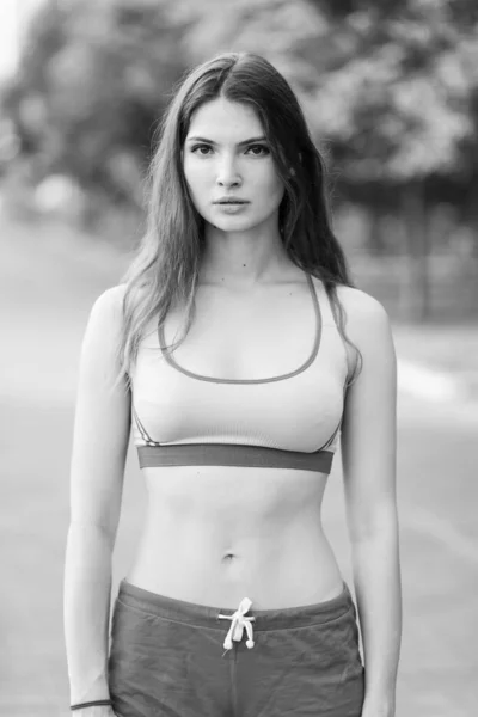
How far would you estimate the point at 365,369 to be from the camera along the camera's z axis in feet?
6.67

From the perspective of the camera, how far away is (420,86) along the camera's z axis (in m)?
17.1

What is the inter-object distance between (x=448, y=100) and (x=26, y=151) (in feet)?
58.6

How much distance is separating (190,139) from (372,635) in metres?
0.83

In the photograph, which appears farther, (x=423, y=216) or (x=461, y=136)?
(x=423, y=216)

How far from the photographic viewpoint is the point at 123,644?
1.96 m

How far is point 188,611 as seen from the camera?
1920 mm

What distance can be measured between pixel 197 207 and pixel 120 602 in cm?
63

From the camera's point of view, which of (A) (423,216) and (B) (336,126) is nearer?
(B) (336,126)

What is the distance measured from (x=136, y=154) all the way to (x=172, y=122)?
26390 millimetres

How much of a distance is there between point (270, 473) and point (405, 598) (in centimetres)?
416

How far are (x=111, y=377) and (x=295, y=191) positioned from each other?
43 centimetres

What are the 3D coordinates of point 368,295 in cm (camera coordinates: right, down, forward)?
(21, -10, 211)

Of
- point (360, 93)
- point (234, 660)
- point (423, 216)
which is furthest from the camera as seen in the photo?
point (423, 216)

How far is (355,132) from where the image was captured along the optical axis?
18625 mm

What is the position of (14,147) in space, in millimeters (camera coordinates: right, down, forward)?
(-5826, -5485, 33531)

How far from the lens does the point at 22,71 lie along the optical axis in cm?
3291

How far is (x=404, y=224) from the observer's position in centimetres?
2302

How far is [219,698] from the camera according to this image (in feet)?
6.30

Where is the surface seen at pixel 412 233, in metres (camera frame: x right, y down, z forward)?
(3.02, -2.17, 22.38)

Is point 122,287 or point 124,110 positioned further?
point 124,110

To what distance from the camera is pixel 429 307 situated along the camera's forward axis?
2327cm

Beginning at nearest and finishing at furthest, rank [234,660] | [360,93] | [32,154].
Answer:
1. [234,660]
2. [360,93]
3. [32,154]
